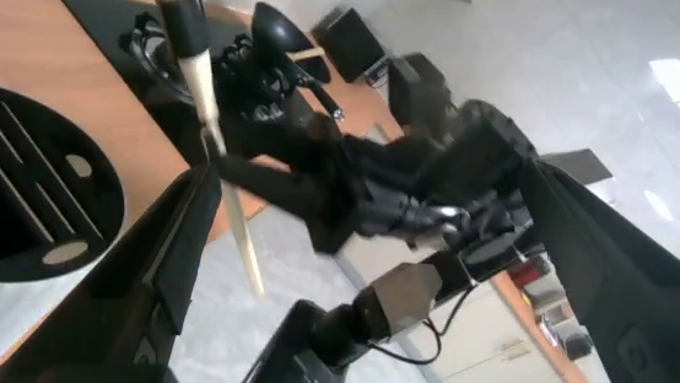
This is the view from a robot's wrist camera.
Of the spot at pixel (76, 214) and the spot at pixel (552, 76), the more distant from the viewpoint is the spot at pixel (552, 76).
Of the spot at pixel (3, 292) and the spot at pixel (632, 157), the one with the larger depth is the spot at pixel (632, 157).
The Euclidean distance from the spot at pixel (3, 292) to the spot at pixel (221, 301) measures 1.5 m.
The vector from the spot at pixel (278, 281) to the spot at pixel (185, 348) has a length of 0.7 m.
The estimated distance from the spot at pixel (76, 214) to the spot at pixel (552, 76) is 2.0 m.
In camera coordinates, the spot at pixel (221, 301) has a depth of 1.7 m.
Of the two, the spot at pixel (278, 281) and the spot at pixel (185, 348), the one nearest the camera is the spot at pixel (185, 348).
